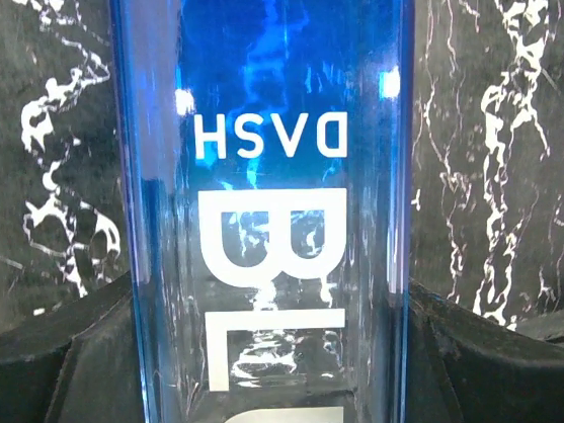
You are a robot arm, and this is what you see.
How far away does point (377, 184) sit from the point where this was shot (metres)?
about 0.087 m
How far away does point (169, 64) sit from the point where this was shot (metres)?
about 0.081 m
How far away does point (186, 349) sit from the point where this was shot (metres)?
about 0.091 m
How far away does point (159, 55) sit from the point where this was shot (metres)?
about 0.081 m
